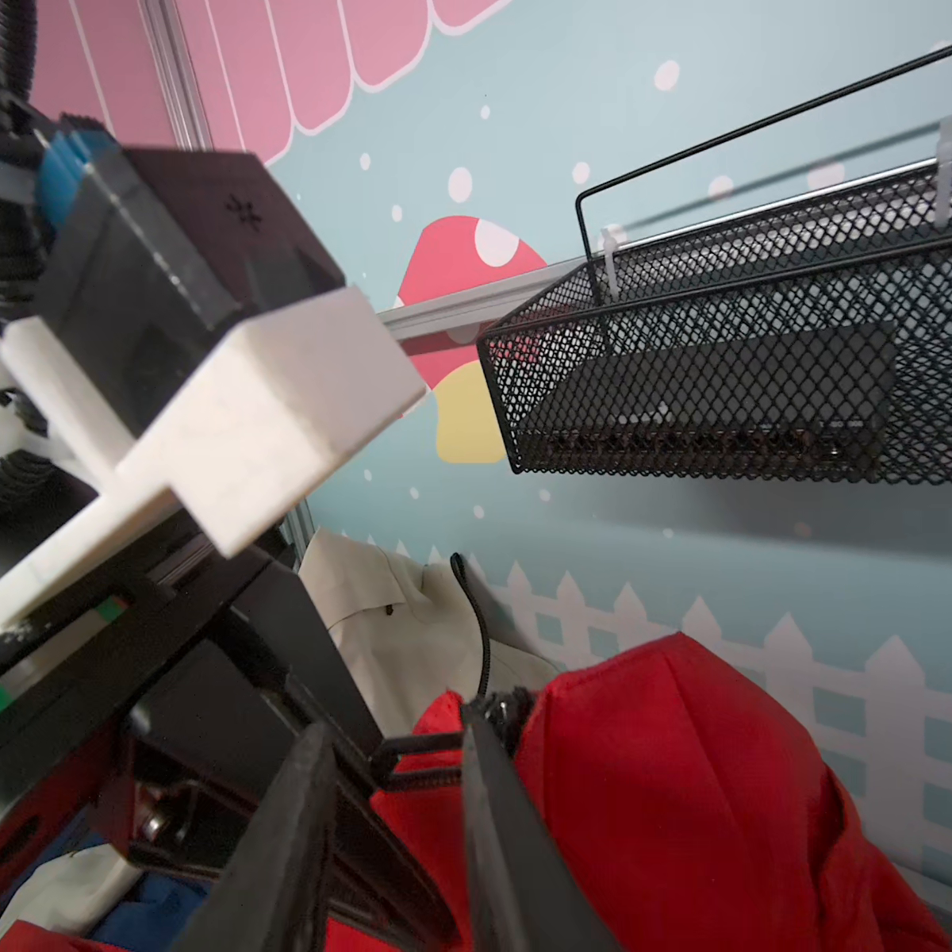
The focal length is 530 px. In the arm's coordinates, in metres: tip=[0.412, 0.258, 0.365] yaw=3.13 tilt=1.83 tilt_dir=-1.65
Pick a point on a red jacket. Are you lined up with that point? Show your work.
Red jacket: at (696, 808)
Spot straight below the gripper: (403, 765)
Offset right in the picture ≈ 0.060 m
Offset up in the picture ≈ 0.023 m, after correcting for the viewing angle (in raw pixels, the point is below the landing spot)
Picture right, in the arm's axes = (cos(yaw), sin(yaw)) = (cos(3.13), sin(3.13)) = (-1.000, 0.012)
Picture up, in the arm's axes = (-sin(yaw), cos(yaw)) = (-0.012, -1.000)
Move = offset right × picture right + offset up × picture up = 0.060 × (-1.000, 0.012) + 0.023 × (-0.012, -1.000) = (-0.060, -0.022) m
Target = tip + move = (0.412, 0.258) + (-0.060, -0.022) = (0.352, 0.236) m
Length of the move = √((-0.060)² + (-0.022)²) = 0.064 m
Lined up (within 0.02 m)? 0.064 ≥ 0.02, so no
